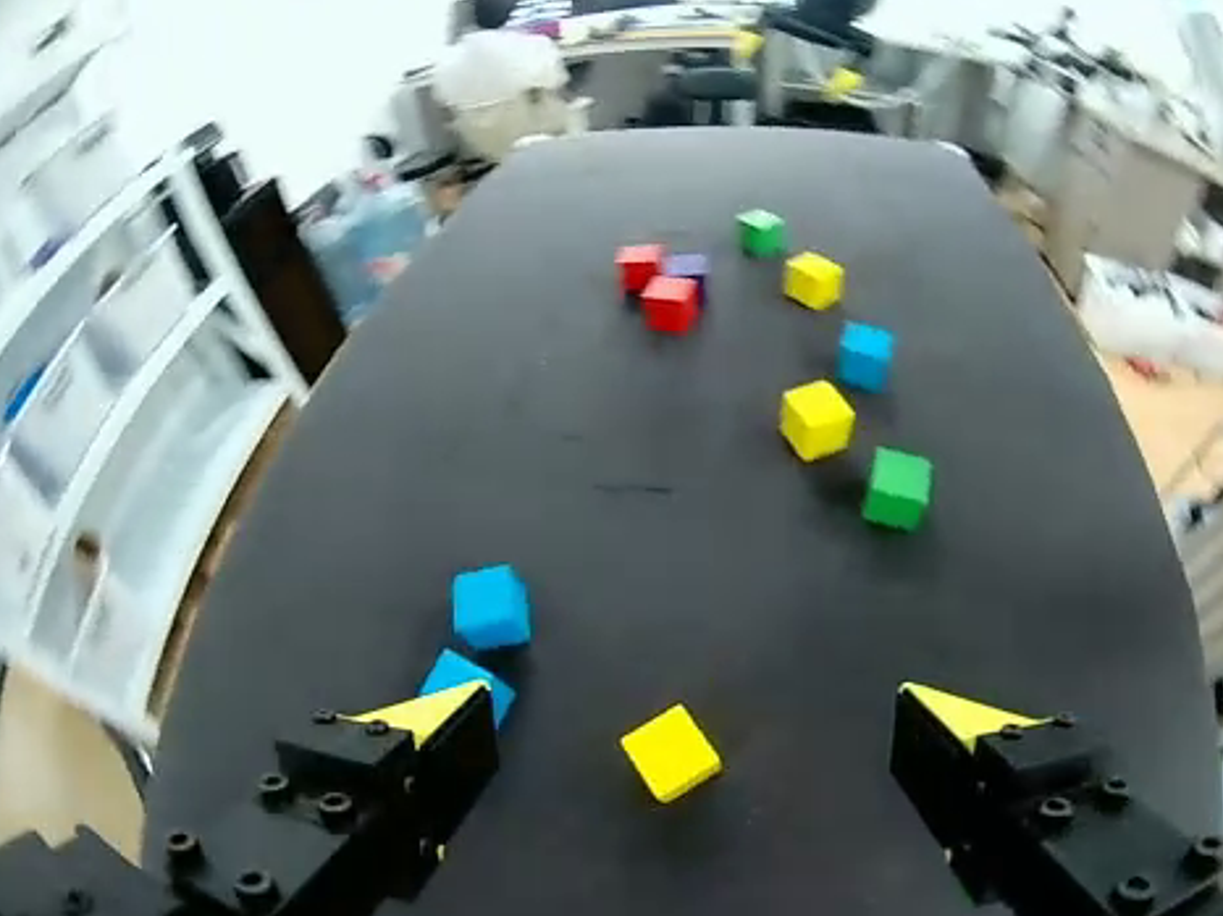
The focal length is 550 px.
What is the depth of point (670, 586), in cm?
28.2
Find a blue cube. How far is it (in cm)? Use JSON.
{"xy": [489, 597], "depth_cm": 25.1}
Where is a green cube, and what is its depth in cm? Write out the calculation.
Position in the image: (896, 497)
Edges: (891, 525), (906, 455)
Size in the image = √((906 - 891)² + (525 - 455)²) = 72 px
True size ≈ 3.8 cm
Distance from the camera = focal length · true size / size in the image = 550 · 3.8 / 72 = 29.0 cm
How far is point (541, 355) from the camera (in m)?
0.398
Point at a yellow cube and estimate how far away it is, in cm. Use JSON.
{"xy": [670, 751], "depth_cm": 20.7}
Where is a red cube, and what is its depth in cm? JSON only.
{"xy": [670, 295], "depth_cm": 38.4}
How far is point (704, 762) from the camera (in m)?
0.203
